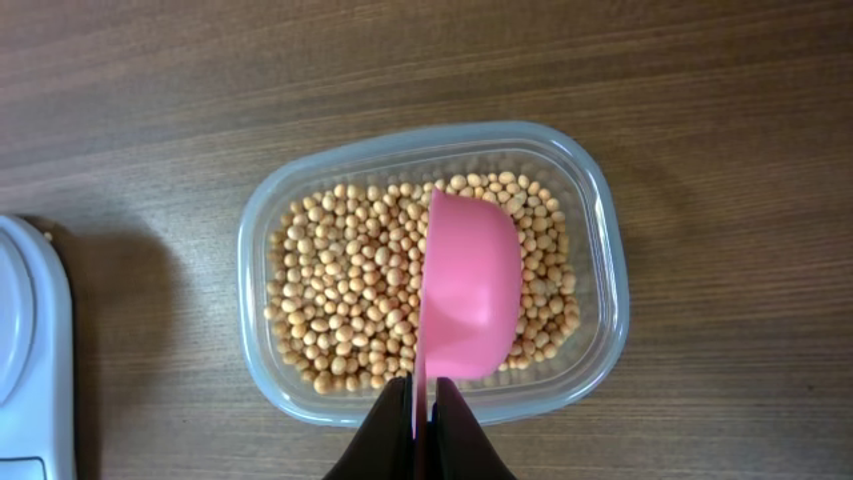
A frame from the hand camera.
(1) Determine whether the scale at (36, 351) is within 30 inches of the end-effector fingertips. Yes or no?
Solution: yes
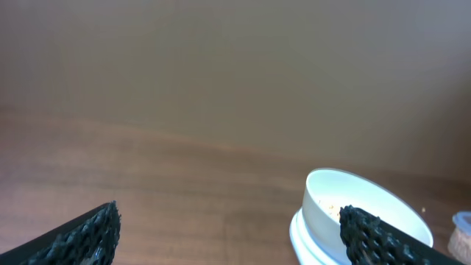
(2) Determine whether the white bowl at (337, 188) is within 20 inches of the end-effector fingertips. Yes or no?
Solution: yes
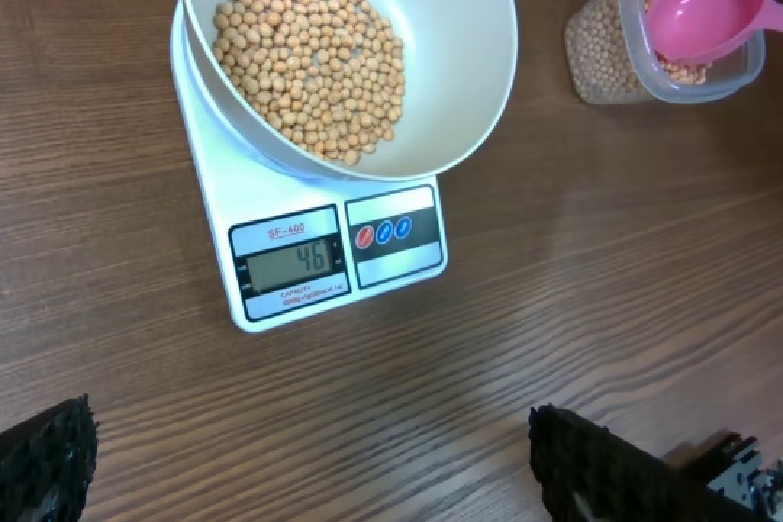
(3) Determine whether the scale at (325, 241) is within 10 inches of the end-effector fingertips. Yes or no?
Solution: yes
